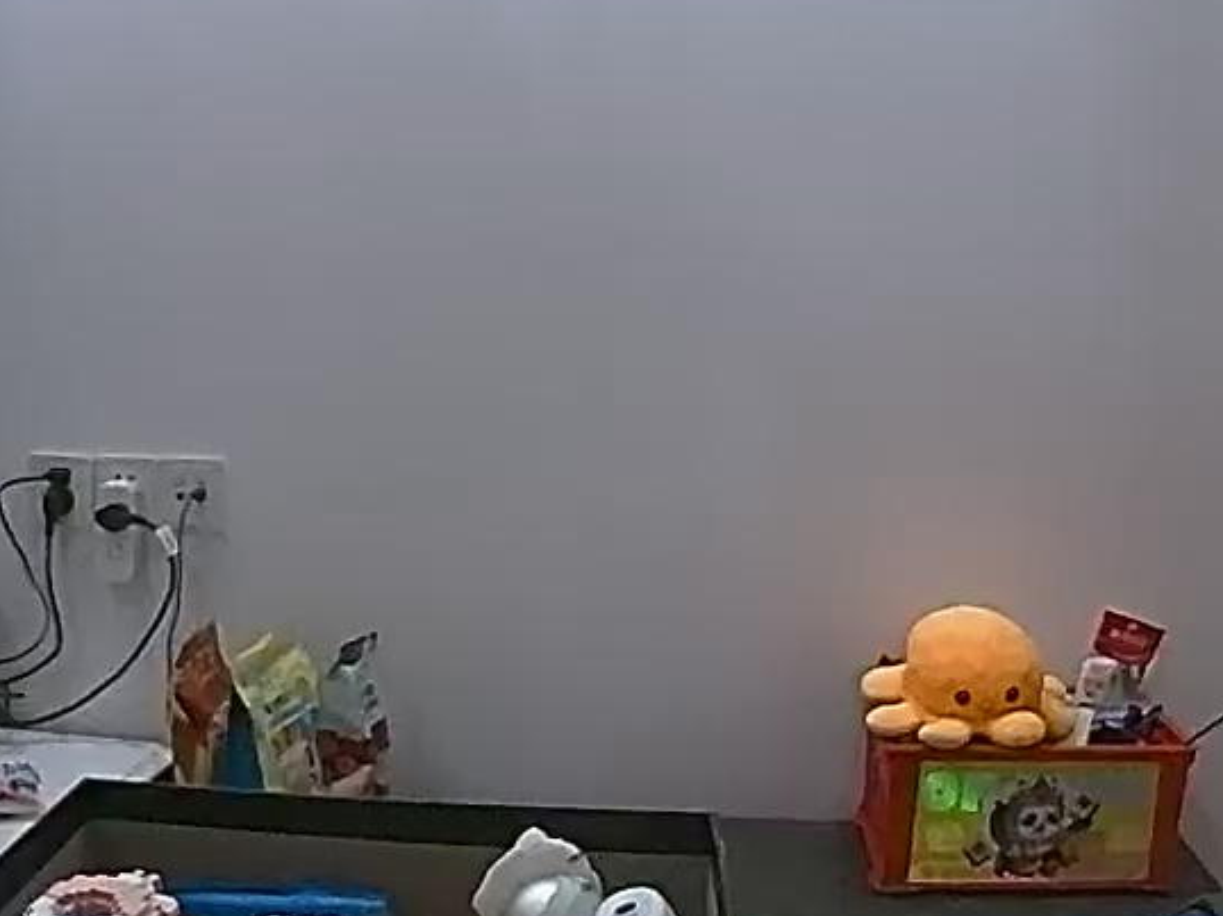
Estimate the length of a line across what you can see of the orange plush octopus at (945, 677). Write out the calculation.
Physical span ≈ 19.4 cm
Edges: (864, 680), (1053, 674)
Span in pixels = √((1053 − 864)² + (680 − 674)²) = 189 px
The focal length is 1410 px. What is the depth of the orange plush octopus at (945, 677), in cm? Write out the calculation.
Distance = focal length × physical span / span in pixels = 1410 × 19.4 / 189 = 144.7 cm
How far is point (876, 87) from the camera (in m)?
1.445
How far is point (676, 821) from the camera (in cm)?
57.8
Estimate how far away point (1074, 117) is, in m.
1.425
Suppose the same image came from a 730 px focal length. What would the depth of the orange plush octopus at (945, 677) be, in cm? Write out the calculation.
Distance = focal length × physical span / span in pixels = 730 × 19.4 / 189 = 74.9 cm
